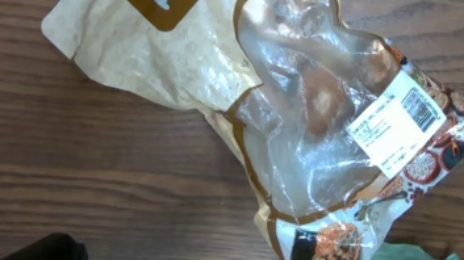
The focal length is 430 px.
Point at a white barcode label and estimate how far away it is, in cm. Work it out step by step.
Pixel: (404, 118)
Edge pixels: (367, 154), (426, 95)
Span in pixels = √((426 − 367)² + (154 − 95)²) = 83 px
Actual span ≈ 4.7 cm
Depth = focal length × actual span ÷ span in pixels = 430 × 4.7 ÷ 83 = 24.3 cm
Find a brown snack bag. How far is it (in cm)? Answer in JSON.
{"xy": [196, 21], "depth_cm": 19.9}
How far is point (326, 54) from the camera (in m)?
0.236
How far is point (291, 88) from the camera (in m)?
0.230
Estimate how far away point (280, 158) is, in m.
0.222
